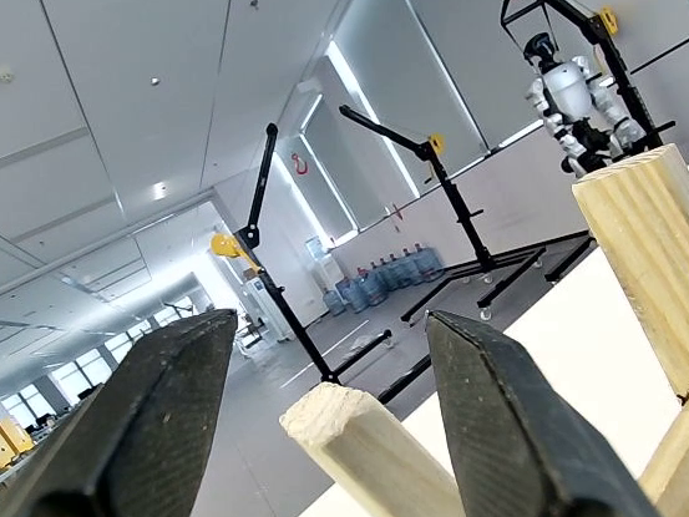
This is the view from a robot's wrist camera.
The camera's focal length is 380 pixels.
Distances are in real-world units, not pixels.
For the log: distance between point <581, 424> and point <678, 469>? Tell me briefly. About 142 millimetres.
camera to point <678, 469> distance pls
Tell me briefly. Roughly 143 millimetres from the viewpoint.
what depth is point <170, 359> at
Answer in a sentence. The camera is 65 millimetres from point <170, 359>.
